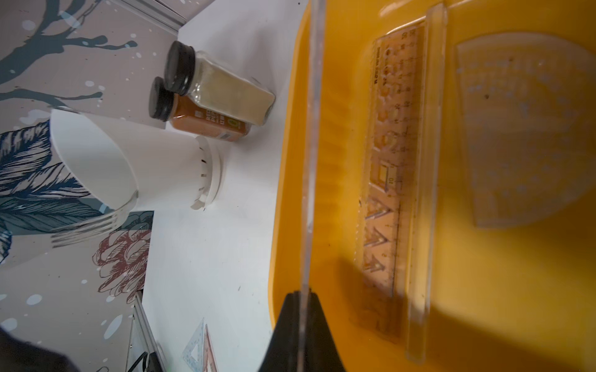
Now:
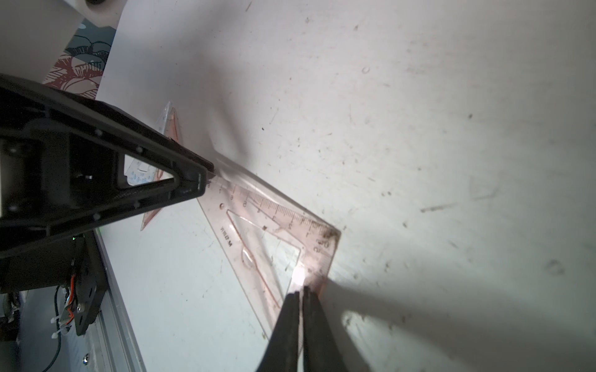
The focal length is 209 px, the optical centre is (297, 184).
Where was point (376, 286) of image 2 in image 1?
out of view
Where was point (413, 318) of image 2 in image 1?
out of view
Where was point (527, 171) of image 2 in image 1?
out of view
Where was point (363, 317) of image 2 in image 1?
out of view
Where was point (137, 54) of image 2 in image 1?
[177, 253]
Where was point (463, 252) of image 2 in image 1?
out of view
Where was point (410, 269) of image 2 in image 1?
out of view
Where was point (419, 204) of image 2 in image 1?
out of view
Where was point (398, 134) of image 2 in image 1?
out of view
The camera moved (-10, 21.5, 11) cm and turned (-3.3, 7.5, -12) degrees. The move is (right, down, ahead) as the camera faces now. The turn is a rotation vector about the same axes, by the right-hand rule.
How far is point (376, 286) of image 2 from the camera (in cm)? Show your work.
In image 1: out of view, so can't triangulate
Estimated depth: about 8.5 cm
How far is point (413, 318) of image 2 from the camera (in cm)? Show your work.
In image 1: out of view, so can't triangulate
Estimated depth: about 7.8 cm
